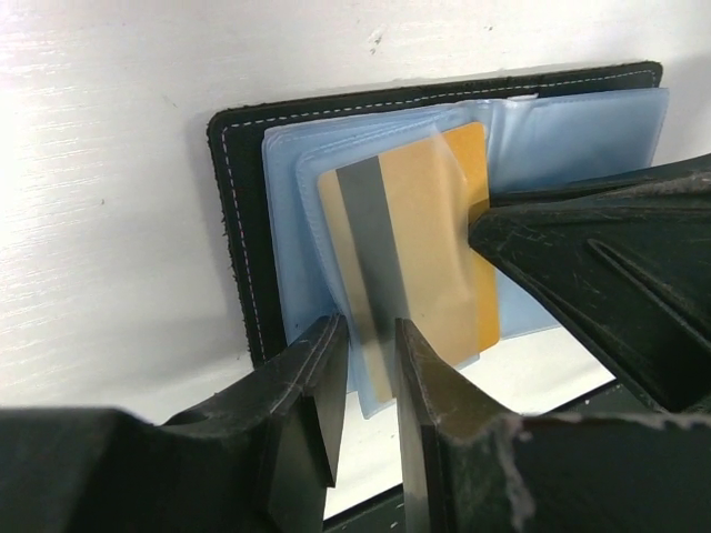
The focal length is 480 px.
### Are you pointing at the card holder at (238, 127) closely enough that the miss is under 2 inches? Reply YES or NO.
NO

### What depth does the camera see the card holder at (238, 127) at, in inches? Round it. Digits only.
5

